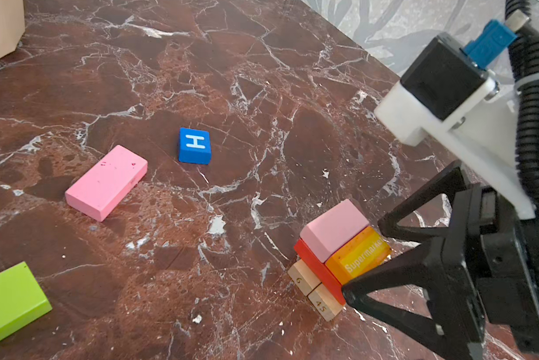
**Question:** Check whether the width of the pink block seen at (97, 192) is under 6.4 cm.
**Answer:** Yes

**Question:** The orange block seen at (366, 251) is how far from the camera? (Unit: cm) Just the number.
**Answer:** 24

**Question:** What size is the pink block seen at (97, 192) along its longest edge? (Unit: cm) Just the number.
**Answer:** 6

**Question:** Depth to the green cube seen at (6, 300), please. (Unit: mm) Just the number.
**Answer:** 168

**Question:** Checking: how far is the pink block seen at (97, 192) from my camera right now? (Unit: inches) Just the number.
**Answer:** 9

